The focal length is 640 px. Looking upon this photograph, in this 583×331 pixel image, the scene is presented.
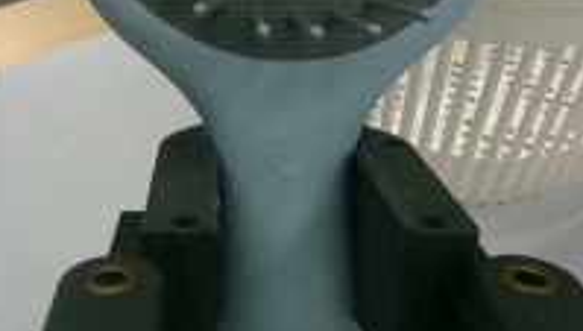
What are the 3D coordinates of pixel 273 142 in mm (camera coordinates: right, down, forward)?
(-3, -3, 92)

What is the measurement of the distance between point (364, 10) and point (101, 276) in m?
0.051

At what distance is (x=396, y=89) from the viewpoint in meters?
0.223

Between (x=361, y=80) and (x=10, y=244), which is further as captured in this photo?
(x=10, y=244)

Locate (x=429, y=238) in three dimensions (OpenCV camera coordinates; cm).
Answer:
(1.6, 0.8, 7.7)

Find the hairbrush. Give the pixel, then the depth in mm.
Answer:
(282, 180), 93 mm

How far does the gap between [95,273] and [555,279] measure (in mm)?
51

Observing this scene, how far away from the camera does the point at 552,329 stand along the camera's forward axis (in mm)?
65

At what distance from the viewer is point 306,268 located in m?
0.093

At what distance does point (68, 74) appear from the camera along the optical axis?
322mm

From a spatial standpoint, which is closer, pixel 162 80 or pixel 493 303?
pixel 493 303

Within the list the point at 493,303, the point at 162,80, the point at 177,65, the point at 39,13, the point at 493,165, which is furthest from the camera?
the point at 39,13

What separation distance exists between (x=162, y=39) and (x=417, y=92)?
0.471 ft

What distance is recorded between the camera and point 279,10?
88mm

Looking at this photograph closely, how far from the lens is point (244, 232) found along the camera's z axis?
0.307 ft

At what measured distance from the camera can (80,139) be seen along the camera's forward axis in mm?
289

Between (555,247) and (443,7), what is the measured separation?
19.3 centimetres

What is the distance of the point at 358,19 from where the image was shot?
90mm
